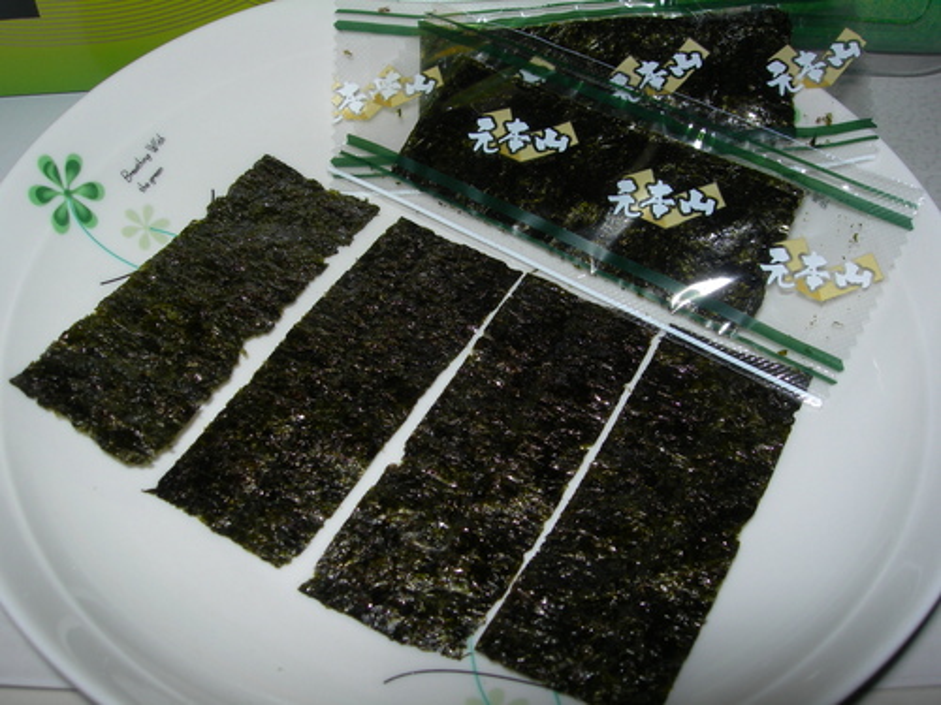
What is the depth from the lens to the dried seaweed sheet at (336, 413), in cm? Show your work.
Edge pixels: (463, 245), (221, 535)
Actual size across the line of sight: about 8.4 cm
Size in the image = sqrt((463 - 221)^2 + (535 - 245)^2) = 378 px
Focal length: about 1030 px
Depth = focal length * actual size / size in the image = 1030 * 8.4 / 378 = 22.9 cm
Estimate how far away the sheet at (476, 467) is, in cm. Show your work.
Edge pixels: (598, 307), (379, 633)
Actual size across the line of sight: about 8.3 cm
Size in the image = sqrt((598 - 379)^2 + (633 - 307)^2) = 393 px
Depth = focal length * actual size / size in the image = 1030 * 8.3 / 393 = 21.8 cm
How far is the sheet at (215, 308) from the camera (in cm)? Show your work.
Edge pixels: (76, 429), (338, 192)
Actual size across the line of sight: about 8.3 cm
Size in the image = sqrt((338 - 76)^2 + (429 - 192)^2) = 353 px
Depth = focal length * actual size / size in the image = 1030 * 8.3 / 353 = 24.2 cm
